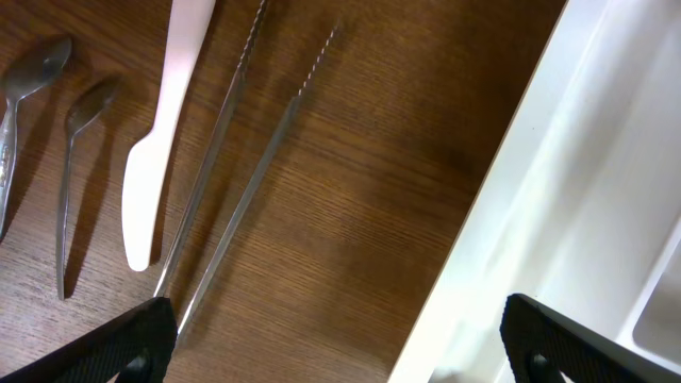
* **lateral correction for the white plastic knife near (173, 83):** Left
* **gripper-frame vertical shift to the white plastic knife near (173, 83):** 42 millimetres up
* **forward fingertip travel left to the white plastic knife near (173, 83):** 129 millimetres
